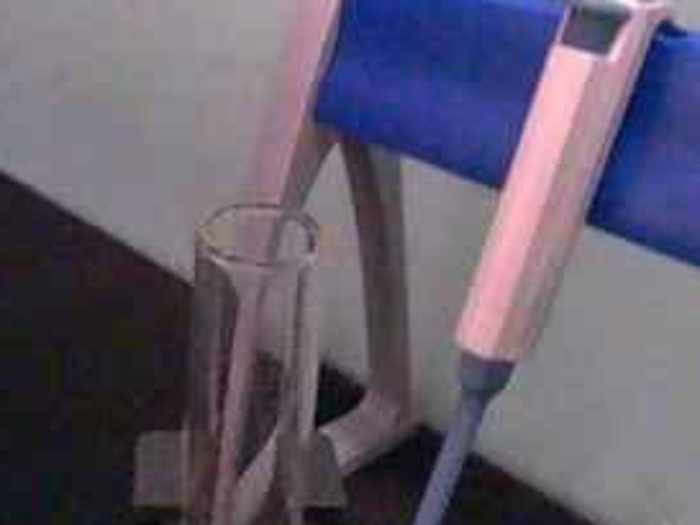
[request] How far does the grey pipette @ [552, 190] lie from the point of view of this shot? Use cm.
[reply] 32.0 centimeters
[request] Give the 3D distance separating the spot at pixel [232, 16] and the grey pipette @ [552, 190]. Use cm.
[reply] 34.1 centimeters
[request] Quick one: depth of the spot at pixel [539, 382]? Use cm.
[reply] 53.5 centimeters
